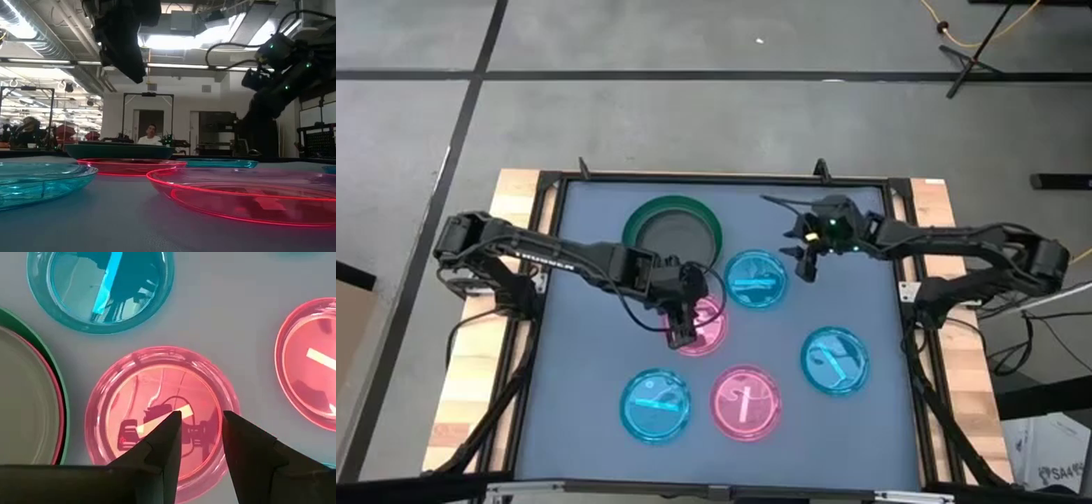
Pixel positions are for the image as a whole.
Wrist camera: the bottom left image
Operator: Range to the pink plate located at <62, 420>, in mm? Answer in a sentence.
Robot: The pink plate located at <62, 420> appears at a camera distance of 202 millimetres.
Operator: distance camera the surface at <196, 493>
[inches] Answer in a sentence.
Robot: Looking through the camera, the surface at <196, 493> is about 8.4 inches away.
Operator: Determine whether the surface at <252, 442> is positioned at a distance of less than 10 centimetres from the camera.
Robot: yes
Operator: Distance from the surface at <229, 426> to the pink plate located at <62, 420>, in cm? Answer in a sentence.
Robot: Measured in 3D, the distance from the pink plate located at <62, 420> to the surface at <229, 426> is 16.3 centimetres.
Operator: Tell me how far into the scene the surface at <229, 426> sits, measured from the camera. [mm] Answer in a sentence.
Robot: The surface at <229, 426> lies at roughly 90 millimetres from the camera.
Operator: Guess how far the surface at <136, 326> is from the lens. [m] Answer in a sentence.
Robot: Measured from the camera, the surface at <136, 326> is 0.247 metres away.
